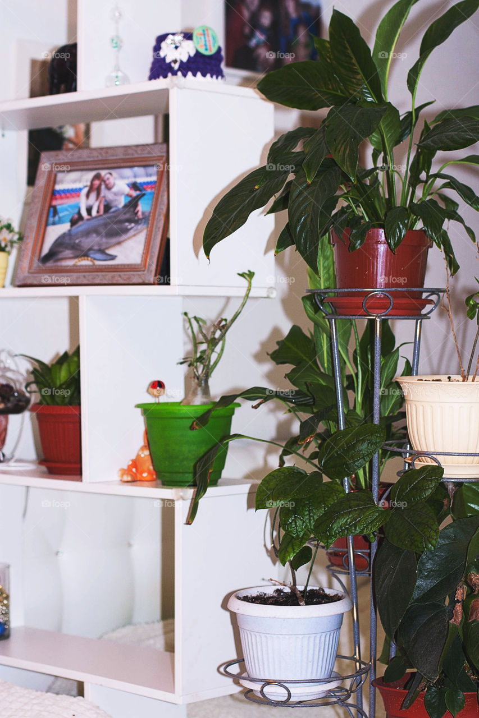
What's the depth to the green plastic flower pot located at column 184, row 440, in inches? 69.4 in
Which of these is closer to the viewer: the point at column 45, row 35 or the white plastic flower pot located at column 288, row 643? the white plastic flower pot located at column 288, row 643
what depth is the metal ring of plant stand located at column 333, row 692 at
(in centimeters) 163.2 cm
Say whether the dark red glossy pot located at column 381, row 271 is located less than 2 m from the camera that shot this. yes
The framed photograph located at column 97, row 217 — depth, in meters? 1.896 m
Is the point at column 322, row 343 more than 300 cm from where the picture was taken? no
